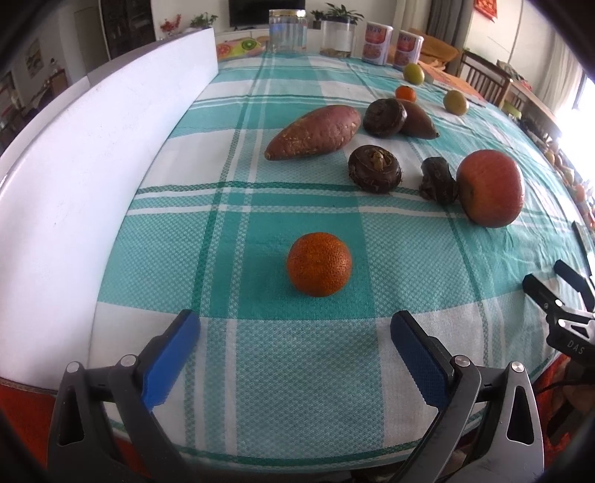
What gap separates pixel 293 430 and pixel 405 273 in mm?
109

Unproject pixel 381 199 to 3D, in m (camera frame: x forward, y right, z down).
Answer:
(0.160, 0.064, -0.035)

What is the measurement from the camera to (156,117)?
17.0cm

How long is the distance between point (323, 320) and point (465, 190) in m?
0.154

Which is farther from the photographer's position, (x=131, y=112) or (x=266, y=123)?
(x=266, y=123)

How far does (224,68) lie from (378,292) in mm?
482

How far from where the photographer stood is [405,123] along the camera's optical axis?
0.200m

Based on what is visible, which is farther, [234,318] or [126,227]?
[126,227]

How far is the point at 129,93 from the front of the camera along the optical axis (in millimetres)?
117

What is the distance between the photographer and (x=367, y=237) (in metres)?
0.142

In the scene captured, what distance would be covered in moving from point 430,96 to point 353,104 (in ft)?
0.822

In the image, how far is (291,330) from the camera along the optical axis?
11.3 centimetres

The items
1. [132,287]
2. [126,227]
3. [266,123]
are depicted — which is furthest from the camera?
[266,123]

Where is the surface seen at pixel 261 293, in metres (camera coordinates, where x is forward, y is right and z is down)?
(0.122, -0.018, 0.026)

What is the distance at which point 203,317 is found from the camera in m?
0.113

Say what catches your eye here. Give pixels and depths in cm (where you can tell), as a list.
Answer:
- big red apple (490, 188)
- sweet potato (314, 132): 15.8 cm
- white board (74, 178)
- small orange (319, 264): 10.5 cm

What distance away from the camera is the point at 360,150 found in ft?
0.530

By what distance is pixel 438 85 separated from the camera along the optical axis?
0.382 metres
